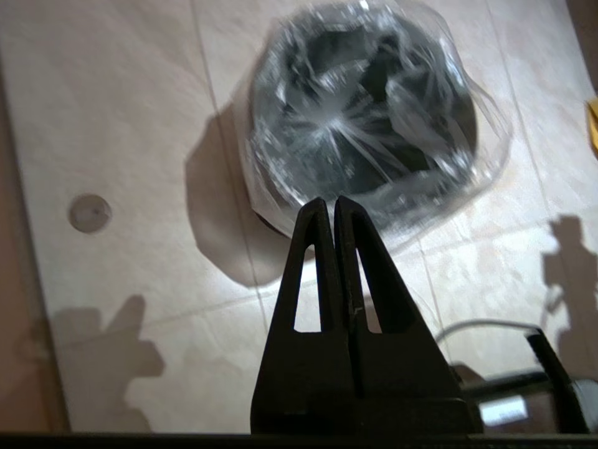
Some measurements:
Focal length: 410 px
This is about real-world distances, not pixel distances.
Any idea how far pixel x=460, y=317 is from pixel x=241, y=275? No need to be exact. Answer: 40 centimetres
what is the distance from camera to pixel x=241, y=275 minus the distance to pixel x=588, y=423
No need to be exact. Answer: 18 centimetres
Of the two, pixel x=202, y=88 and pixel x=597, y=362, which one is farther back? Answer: pixel x=597, y=362
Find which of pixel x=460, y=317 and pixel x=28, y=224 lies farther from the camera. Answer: pixel x=460, y=317
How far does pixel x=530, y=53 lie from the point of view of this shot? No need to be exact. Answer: 86 centimetres
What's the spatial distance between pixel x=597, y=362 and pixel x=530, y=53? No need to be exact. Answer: 64 centimetres
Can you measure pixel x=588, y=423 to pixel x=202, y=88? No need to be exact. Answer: 70 centimetres
